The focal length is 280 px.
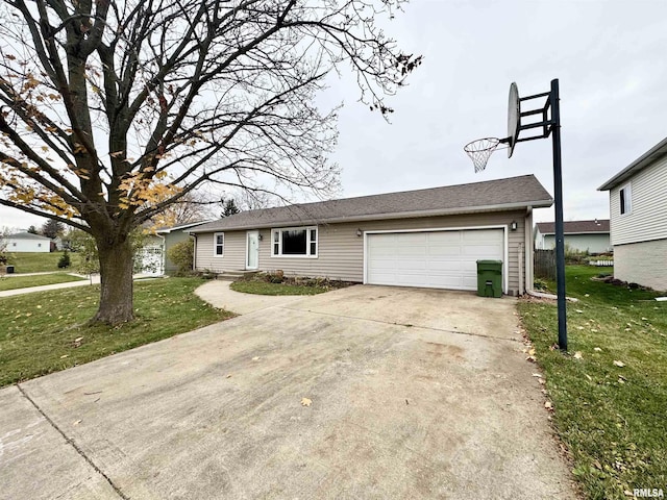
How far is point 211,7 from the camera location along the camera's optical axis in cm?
459

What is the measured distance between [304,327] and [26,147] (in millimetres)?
5078

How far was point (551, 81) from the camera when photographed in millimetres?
3807

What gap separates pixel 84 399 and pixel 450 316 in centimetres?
563

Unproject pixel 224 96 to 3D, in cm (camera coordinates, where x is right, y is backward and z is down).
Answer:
(-229, -595, -323)

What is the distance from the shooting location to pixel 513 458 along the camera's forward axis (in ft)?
6.26

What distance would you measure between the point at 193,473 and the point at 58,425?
155cm

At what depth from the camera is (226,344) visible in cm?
441

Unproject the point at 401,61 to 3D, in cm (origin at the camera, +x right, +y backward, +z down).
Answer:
(98, -409, -271)

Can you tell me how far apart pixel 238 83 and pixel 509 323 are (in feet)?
23.3

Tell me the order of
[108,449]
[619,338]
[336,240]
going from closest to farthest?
[108,449], [619,338], [336,240]

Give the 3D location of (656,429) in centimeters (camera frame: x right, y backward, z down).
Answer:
(243, -213, 135)

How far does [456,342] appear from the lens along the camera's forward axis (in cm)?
419

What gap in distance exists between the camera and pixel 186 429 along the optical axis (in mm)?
2289

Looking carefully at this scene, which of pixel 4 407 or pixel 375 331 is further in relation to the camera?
pixel 375 331

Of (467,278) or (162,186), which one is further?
(467,278)

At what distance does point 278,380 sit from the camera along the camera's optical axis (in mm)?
3125

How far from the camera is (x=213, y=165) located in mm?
6273

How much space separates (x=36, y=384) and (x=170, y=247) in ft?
50.9

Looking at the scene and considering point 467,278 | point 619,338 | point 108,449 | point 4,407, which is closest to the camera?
point 108,449

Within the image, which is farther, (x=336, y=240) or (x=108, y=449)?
(x=336, y=240)

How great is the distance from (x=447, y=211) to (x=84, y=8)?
30.1ft

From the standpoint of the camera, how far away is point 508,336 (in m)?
4.38
